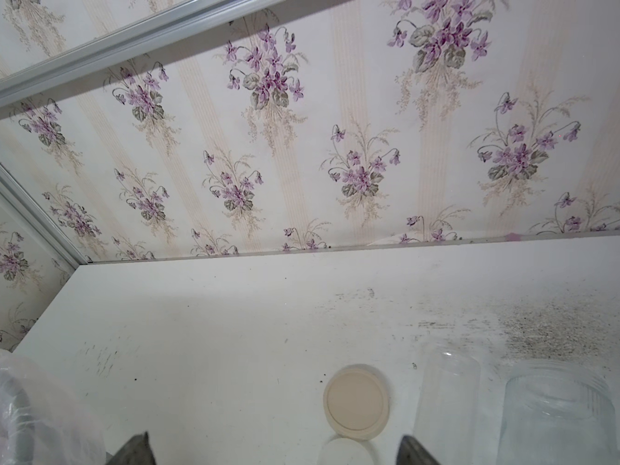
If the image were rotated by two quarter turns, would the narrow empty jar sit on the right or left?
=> left
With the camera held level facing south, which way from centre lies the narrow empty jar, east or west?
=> west
